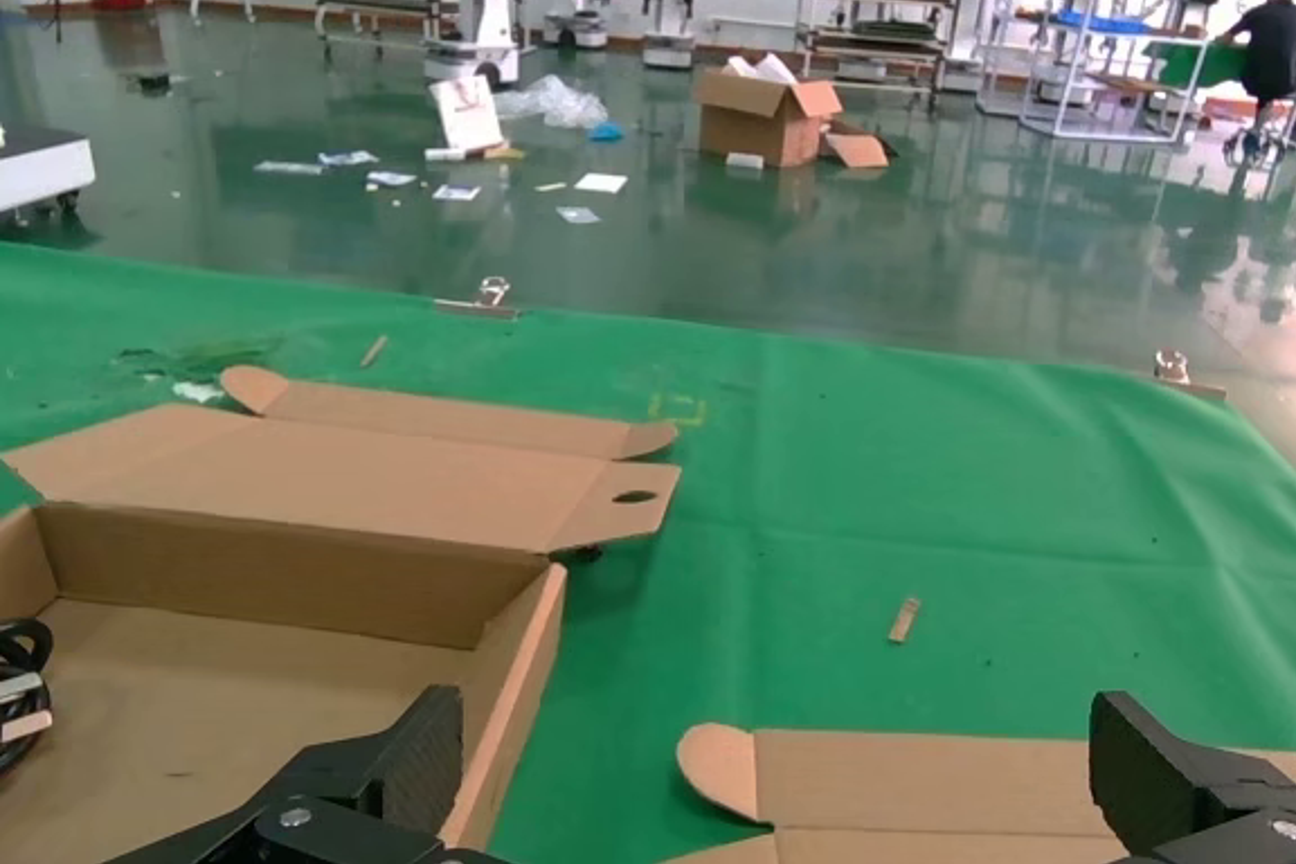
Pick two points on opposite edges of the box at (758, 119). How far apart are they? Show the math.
Actual span ≈ 55.5 cm
Edges: (702, 113), (819, 126)
Span in the image = √((819 − 702)² + (126 − 113)²) = 118 px
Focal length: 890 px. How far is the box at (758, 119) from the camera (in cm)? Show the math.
Distance from the camera = focal length × actual span ÷ span in the image = 890 × 55.5 ÷ 118 = 418.6 cm
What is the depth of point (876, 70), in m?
6.095
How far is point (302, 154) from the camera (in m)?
3.777
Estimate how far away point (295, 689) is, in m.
0.371
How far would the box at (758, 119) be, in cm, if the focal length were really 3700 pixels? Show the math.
Distance from the camera = focal length × actual span ÷ span in the image = 3700 × 55.5 ÷ 118 = 1740.3 cm
